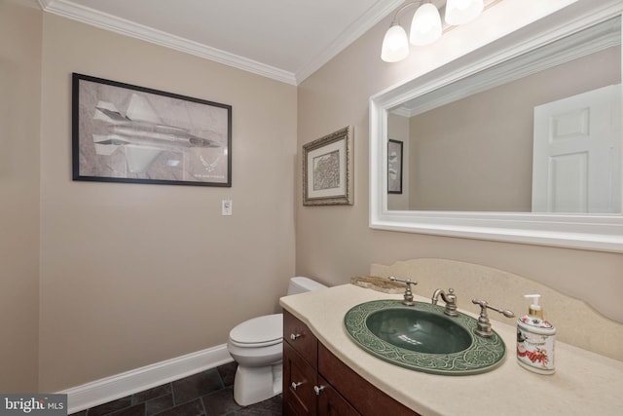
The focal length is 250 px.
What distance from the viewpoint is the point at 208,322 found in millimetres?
1925

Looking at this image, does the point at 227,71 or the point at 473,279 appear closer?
the point at 473,279

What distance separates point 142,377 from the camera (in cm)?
167

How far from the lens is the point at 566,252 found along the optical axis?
32.1 inches

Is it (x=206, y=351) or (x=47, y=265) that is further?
(x=206, y=351)

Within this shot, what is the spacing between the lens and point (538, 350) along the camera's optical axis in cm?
65

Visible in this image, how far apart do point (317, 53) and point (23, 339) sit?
2.52 m

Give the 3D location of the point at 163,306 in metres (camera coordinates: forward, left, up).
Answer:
(1.76, 1.05, -0.70)

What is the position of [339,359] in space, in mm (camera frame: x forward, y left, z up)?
(802, -89, -489)

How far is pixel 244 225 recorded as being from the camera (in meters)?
2.06

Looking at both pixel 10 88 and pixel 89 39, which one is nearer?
pixel 10 88

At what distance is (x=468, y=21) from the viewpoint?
0.98 metres

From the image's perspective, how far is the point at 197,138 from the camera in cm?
186

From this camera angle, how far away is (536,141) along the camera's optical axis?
0.91m

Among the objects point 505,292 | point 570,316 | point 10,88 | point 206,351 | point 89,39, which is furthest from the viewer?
point 206,351

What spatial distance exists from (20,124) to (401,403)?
2082 millimetres

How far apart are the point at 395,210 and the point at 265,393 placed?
140 centimetres

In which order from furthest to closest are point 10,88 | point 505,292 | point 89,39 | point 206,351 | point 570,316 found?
1. point 206,351
2. point 89,39
3. point 10,88
4. point 505,292
5. point 570,316

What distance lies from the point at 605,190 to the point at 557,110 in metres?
0.30

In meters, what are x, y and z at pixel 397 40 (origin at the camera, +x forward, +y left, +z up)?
(1.18, -0.41, 0.79)

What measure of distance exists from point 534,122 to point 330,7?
1.26 m

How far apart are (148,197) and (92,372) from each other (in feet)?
3.72

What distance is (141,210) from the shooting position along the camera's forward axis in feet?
5.53
